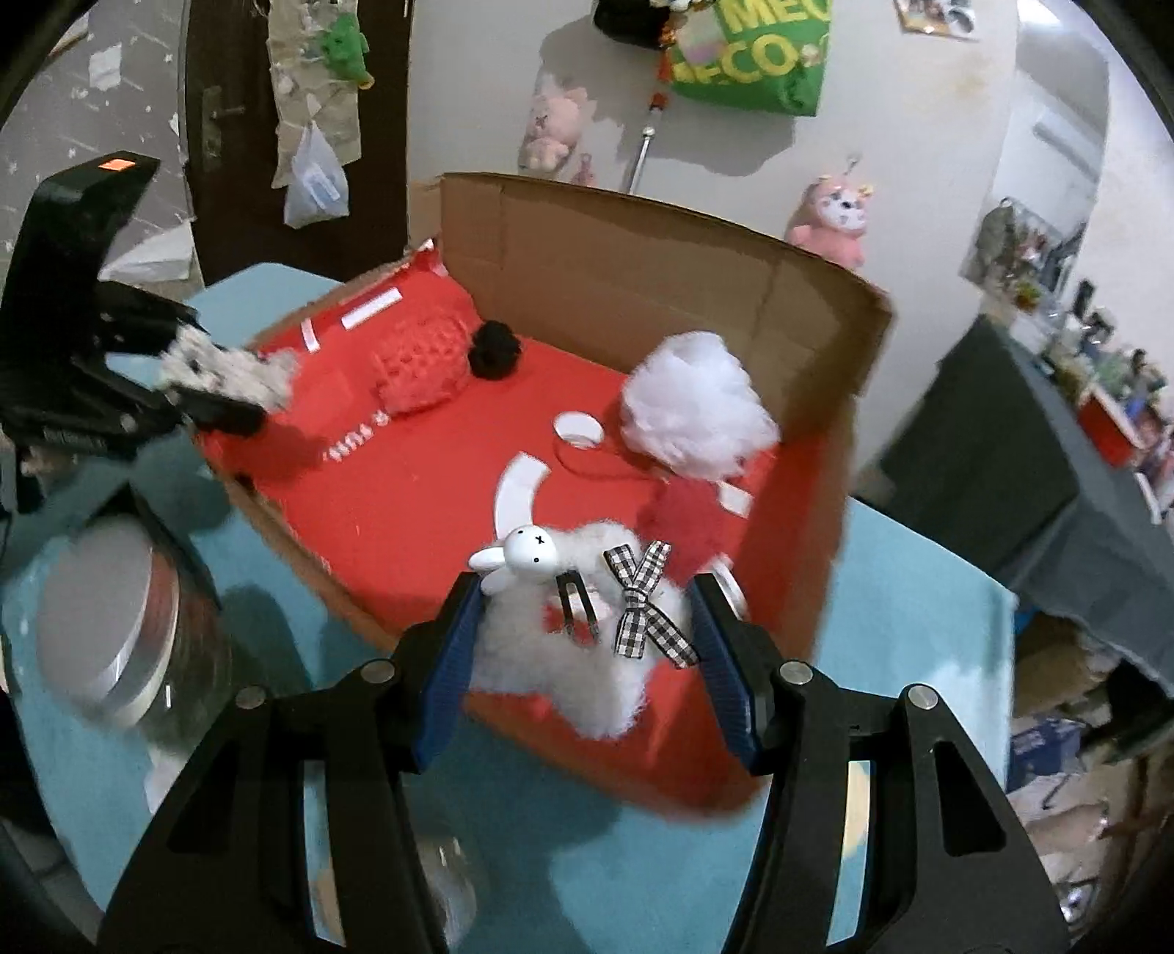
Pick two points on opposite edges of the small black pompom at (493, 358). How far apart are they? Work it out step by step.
Actual span ~ 4.4 cm
Edge pixels: (487, 380), (503, 323)
Apparent span = sqrt((503 - 487)**2 + (380 - 323)**2) = 59 px
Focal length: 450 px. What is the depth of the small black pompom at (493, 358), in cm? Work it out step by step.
Depth = focal length * actual span / apparent span = 450 * 4.4 / 59 = 33.6 cm
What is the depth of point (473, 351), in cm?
31.5
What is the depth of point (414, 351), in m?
0.278
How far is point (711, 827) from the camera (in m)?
0.141
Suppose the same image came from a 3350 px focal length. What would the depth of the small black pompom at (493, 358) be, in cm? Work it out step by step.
Depth = focal length * actual span / apparent span = 3350 * 4.4 / 59 = 249.8 cm
